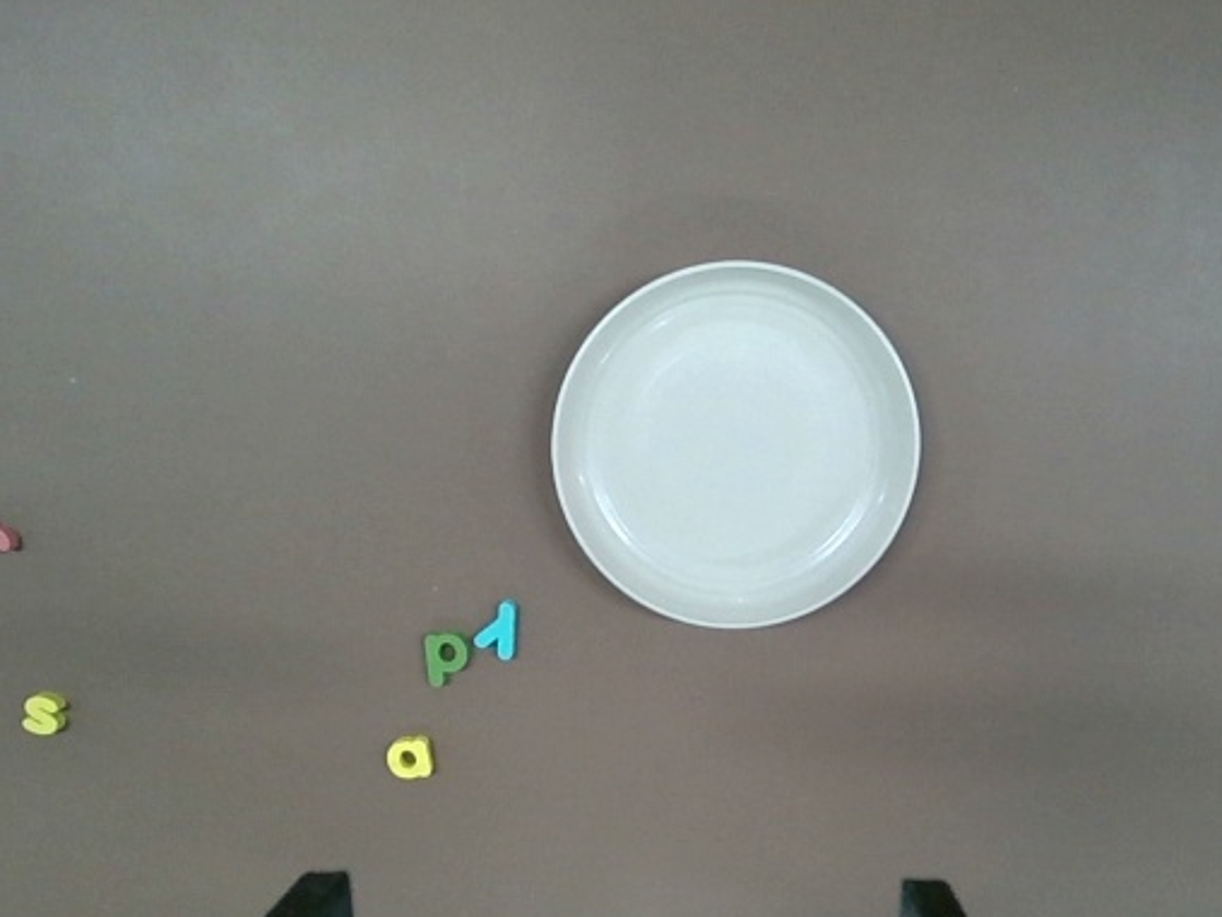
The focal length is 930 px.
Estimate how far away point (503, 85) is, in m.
0.48
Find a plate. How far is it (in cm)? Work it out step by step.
Position in the image: (734, 429)
Edges: (552, 445), (917, 445)
Size in the image = 917 - 552 = 365 px
Physical size ≈ 19.7 cm
Distance = focal length * physical size / size in the image = 930 * 19.7 / 365 = 50.2 cm
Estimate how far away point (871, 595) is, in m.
0.55
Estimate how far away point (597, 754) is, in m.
0.57
